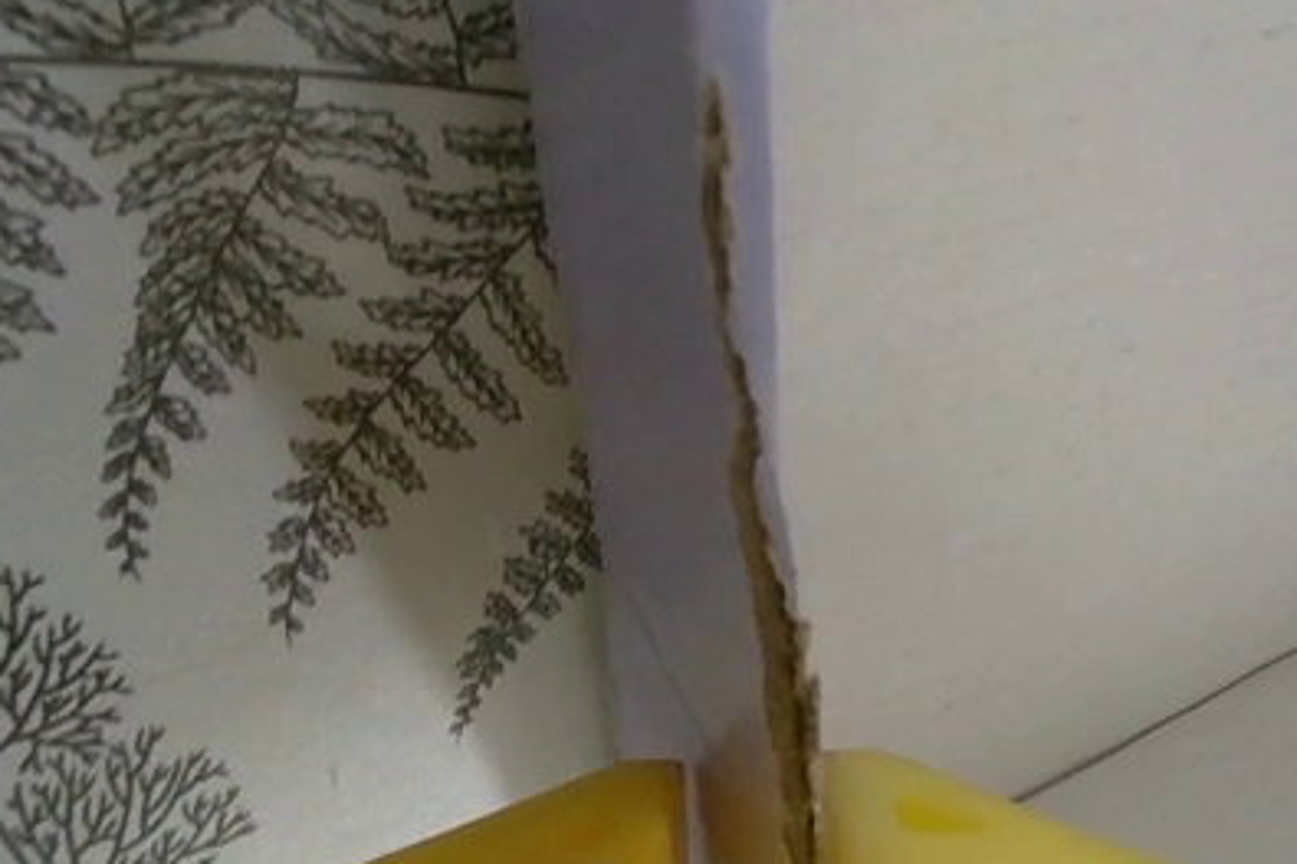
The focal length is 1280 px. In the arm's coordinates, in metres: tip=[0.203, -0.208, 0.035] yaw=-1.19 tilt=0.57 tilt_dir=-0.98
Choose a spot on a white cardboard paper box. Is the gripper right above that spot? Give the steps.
White cardboard paper box: pixel (1213, 152)
Going straight down, the gripper lands at: (754, 818)
Offset right in the image ≈ 0.068 m
Offset up in the image ≈ 0.038 m
Image right, in the arm's axes = (cos(yaw), sin(yaw)) = (cos(-1.19), sin(-1.19)) = (0.372, -0.928)
Image up, in the arm's axes = (-sin(yaw), cos(yaw)) = (0.928, 0.372)
Move = offset right * image right + offset up * image up = 0.068 * (0.372, -0.928) + 0.038 * (0.928, 0.372) = (0.061, -0.049) m
New position = tip + move = (0.203, -0.208) + (0.061, -0.049) = (0.264, -0.257) m
Distance to move = sqrt(0.061^2 + (-0.049)^2) = 0.078 m
Lined up (within 0.02 m)? 0.078 >= 0.02, so no
